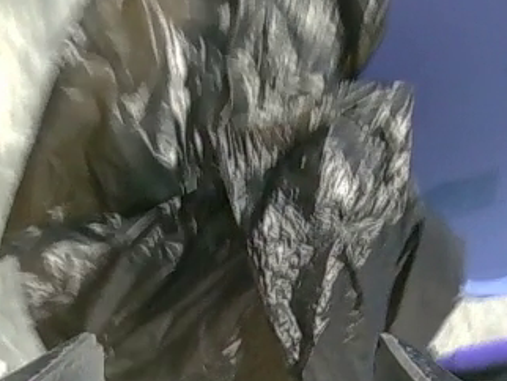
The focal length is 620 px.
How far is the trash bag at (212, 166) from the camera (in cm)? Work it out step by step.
Real size ≈ 16.2 cm
Edge pixels: (44, 111), (458, 247)
Size in the image = √((458 − 44)² + (247 − 111)²) = 436 px
Distance = focal length × real size ÷ size in the image = 620 × 16.2 ÷ 436 = 23.0 cm
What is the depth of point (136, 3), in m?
0.221
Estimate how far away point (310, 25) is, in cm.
23.8
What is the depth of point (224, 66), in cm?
22.3
